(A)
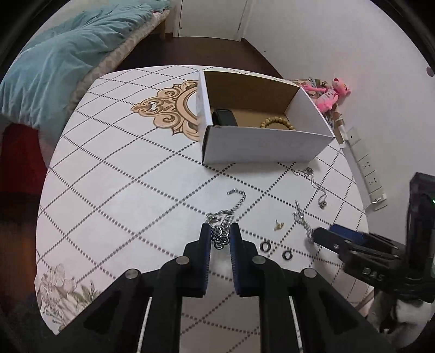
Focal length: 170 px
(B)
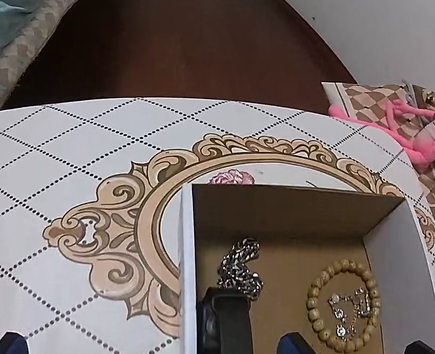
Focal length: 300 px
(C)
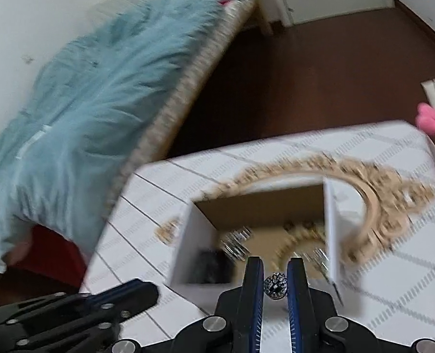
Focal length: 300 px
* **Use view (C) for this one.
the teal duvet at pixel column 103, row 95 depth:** 711 mm
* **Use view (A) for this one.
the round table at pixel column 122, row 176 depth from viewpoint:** 184 mm
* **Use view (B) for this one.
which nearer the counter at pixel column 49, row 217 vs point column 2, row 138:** The counter at pixel column 49, row 217
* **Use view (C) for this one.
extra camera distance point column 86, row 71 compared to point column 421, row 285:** 1458 mm
